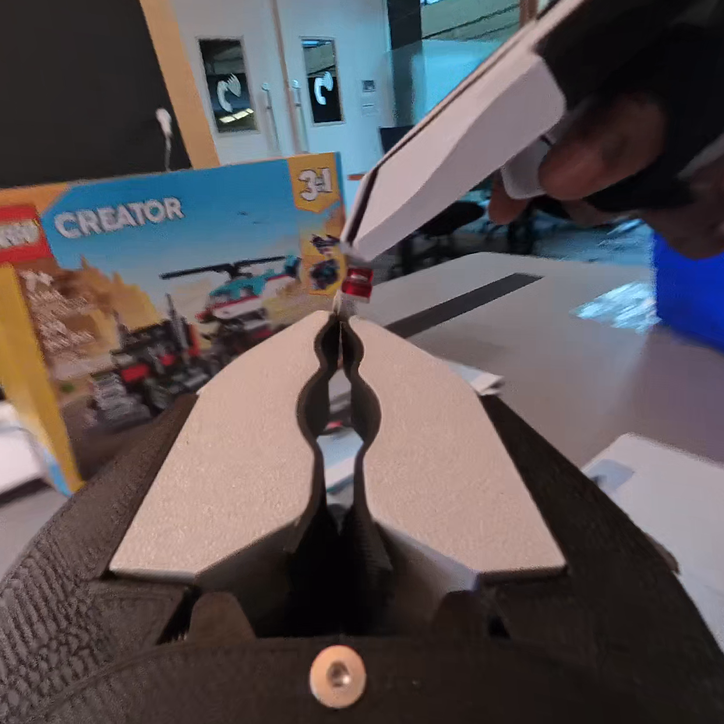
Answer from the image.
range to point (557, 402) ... 35.8 cm
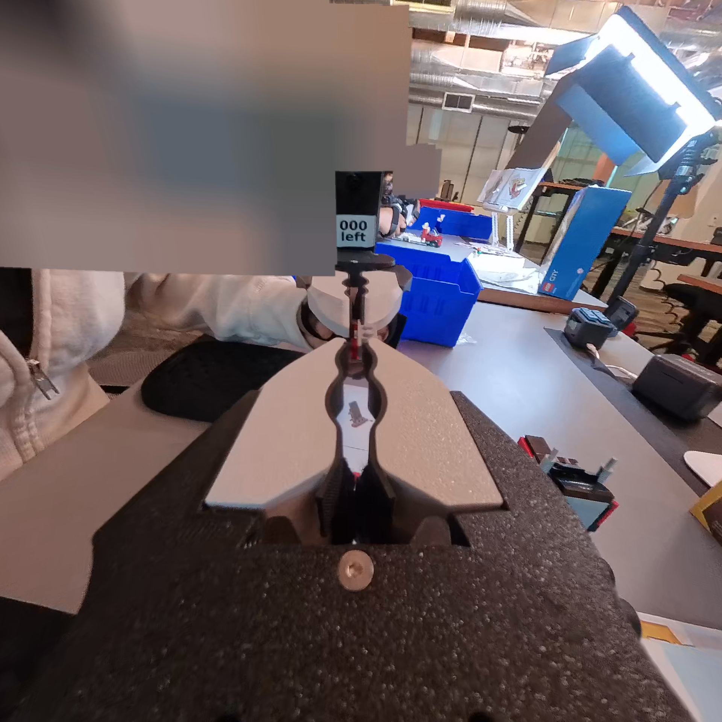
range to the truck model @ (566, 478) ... 21.2 cm
